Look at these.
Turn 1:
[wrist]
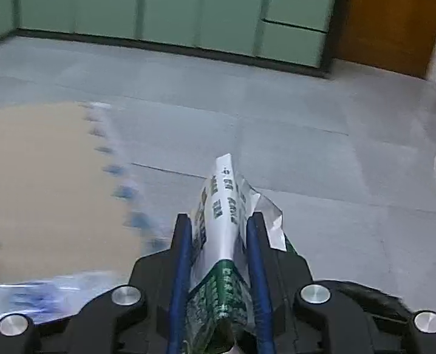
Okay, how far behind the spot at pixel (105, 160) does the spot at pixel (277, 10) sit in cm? about 152cm
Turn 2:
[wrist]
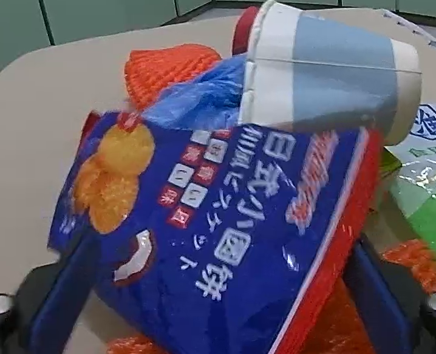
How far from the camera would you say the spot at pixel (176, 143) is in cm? about 14cm
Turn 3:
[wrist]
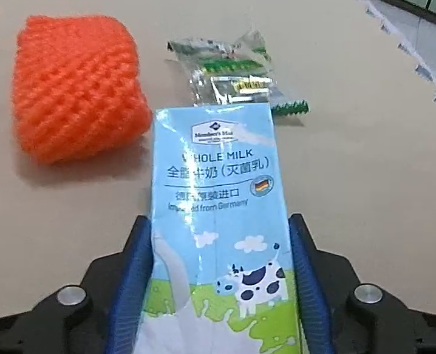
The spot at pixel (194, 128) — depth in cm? about 14cm
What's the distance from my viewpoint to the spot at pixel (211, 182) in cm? about 13cm
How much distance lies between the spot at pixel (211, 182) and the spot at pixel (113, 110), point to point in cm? about 6cm
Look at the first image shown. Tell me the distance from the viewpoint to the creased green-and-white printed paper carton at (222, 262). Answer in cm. about 10cm
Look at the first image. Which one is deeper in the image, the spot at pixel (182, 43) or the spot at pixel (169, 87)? the spot at pixel (182, 43)
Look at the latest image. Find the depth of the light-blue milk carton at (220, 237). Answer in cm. about 12cm
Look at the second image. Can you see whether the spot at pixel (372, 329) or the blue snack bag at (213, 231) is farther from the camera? the blue snack bag at (213, 231)
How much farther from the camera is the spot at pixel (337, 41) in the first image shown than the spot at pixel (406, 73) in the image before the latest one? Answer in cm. 181cm
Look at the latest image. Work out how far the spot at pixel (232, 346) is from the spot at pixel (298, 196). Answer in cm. about 10cm
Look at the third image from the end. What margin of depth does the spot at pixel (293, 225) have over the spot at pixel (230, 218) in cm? about 96cm
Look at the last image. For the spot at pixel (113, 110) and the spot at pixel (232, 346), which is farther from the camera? the spot at pixel (113, 110)
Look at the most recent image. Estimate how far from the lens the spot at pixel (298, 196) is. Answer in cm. about 18cm
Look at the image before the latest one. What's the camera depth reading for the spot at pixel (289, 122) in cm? about 13cm
